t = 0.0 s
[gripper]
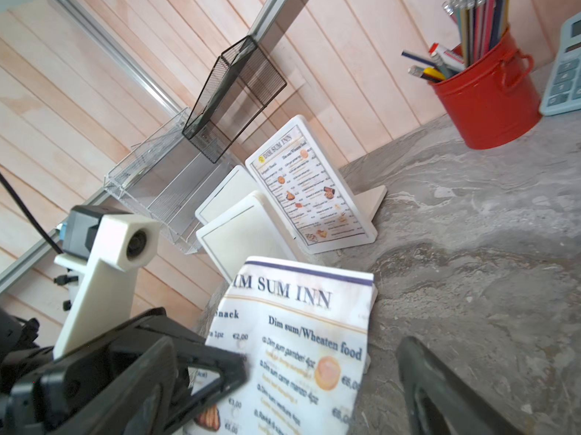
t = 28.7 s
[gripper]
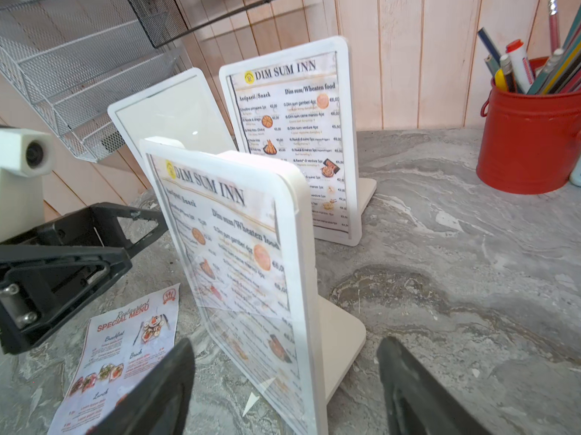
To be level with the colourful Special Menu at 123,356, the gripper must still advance 14.3 cm.
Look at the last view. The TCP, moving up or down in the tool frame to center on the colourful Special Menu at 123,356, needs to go 21.1 cm down.
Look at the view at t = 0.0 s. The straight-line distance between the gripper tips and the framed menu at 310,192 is 33.0 cm.
